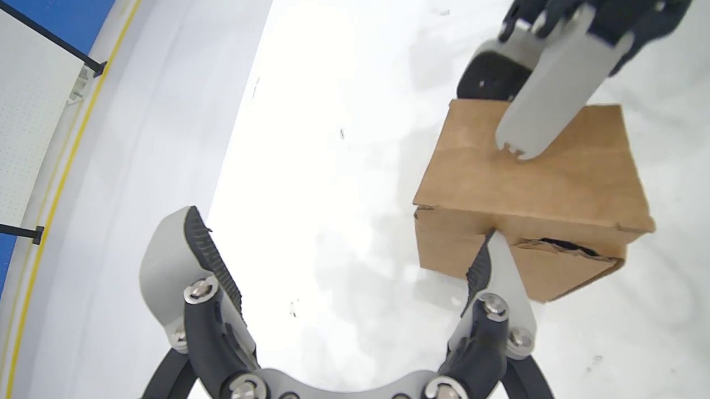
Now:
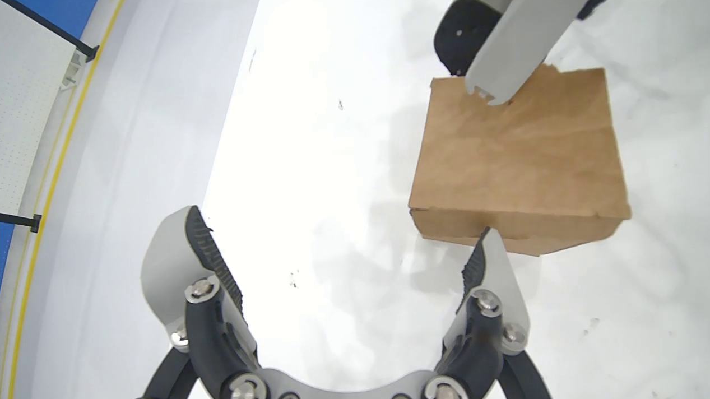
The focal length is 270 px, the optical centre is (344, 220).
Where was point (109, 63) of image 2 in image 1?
[116, 79]
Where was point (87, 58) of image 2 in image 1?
[95, 73]
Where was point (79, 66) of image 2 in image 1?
[87, 81]
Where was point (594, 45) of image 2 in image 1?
hidden
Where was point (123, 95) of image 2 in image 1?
[129, 110]
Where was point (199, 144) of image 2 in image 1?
[203, 160]
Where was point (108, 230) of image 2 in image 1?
[110, 244]
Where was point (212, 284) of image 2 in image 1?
on the gripper
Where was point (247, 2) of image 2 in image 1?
[253, 22]
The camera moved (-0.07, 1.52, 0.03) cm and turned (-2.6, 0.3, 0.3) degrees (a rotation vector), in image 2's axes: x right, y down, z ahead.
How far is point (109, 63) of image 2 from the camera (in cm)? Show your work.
Same point in image 1: (116, 79)
Lens distortion: too large to triangulate
Depth ≈ 184.7 cm
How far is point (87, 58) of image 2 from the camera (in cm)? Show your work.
Same point in image 1: (95, 73)
Lens distortion: too large to triangulate
Depth ≈ 199.5 cm
